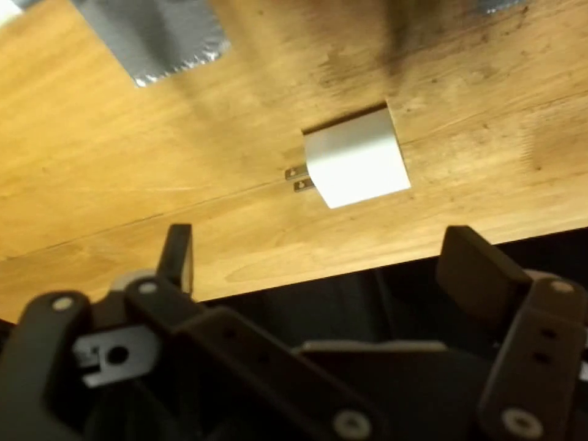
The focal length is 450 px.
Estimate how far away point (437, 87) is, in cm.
20.3
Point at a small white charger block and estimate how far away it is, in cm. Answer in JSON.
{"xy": [356, 167], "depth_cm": 21.0}
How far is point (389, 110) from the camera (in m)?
0.215
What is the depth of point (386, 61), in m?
0.190
